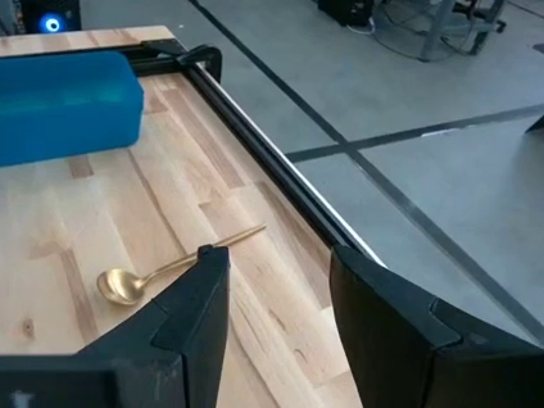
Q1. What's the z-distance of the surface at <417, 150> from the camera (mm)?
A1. I'd say 2183 mm.

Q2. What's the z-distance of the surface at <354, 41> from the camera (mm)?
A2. I'd say 3168 mm.

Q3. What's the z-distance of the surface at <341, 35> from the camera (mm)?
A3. I'd say 3223 mm.

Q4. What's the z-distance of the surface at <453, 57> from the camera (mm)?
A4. I'd say 3214 mm.

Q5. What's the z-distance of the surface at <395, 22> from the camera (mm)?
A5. I'd say 3580 mm.

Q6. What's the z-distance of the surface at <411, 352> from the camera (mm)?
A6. I'd say 69 mm.

